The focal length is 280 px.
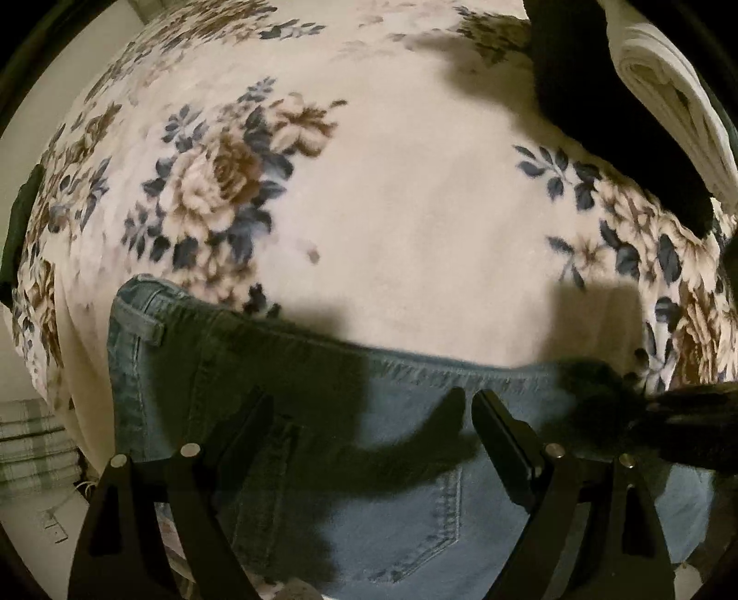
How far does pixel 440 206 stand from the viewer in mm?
166

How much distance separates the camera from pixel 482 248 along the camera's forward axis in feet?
0.529

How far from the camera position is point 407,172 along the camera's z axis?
0.171 m

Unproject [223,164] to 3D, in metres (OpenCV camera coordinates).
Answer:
(-0.119, -0.120, 0.182)

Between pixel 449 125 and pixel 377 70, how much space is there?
97 millimetres

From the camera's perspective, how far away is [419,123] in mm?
176

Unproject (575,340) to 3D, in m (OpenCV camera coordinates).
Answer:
(0.135, 0.018, 0.148)

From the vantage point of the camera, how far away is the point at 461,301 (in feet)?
0.522

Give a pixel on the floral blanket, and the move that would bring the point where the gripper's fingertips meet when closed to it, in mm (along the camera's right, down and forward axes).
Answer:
(415, 221), offset (28, -91, 36)

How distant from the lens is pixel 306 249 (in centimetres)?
16.8

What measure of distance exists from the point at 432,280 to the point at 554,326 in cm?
8.6

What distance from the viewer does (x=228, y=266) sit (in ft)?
0.562

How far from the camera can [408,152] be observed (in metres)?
0.173

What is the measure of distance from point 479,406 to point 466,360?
0.045 metres

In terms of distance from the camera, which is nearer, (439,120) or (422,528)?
(422,528)

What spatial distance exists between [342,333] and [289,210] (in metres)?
0.088

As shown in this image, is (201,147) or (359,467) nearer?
(359,467)

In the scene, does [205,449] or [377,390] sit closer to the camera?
[205,449]
